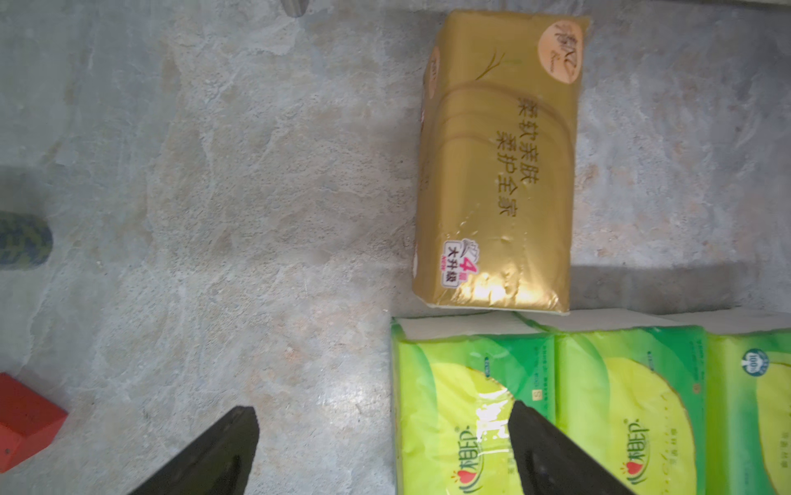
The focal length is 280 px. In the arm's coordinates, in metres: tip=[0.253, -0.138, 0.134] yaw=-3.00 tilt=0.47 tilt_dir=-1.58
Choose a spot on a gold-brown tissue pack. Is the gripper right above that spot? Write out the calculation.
Gold-brown tissue pack: pixel (504, 69)
Where the gripper would land: (374, 324)
Error right in the image ≈ 0.068 m
Error up in the image ≈ 0.145 m
Image right, in the arm's axes = (cos(yaw), sin(yaw)) = (cos(-3.00), sin(-3.00)) = (-0.990, -0.141)
Image up, in the arm's axes = (-sin(yaw), cos(yaw)) = (0.141, -0.990)
Move = error right × image right + error up × image up = 0.068 × (-0.990, -0.141) + 0.145 × (0.141, -0.990) = (-0.047, -0.153) m
New position = tip + move = (0.253, -0.138) + (-0.047, -0.153) = (0.206, -0.291) m
Length of the move = √((-0.047)² + (-0.153)²) = 0.160 m
Lined up (within 0.02 m)? 0.160 ≥ 0.02, so no
